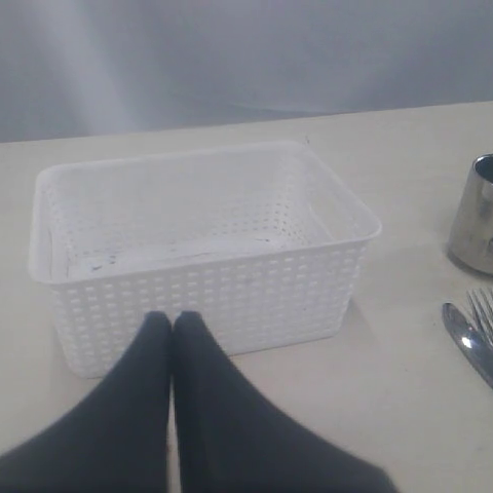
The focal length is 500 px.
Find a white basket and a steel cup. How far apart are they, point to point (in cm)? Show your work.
White basket: pixel (198, 288), depth ≈ 30.1 cm
Steel cup: pixel (484, 215), depth ≈ 38.1 cm
Difference across the image ≈ 22.1 cm
Depth difference = 38.1 − 30.1 = 8.0 cm
Total distance = √(difference across the image² + depth difference²) = √(22.1² + 8.0²) = 23.5 cm
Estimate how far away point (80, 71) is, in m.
0.744
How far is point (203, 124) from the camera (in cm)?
81.7
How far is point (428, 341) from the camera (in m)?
0.352
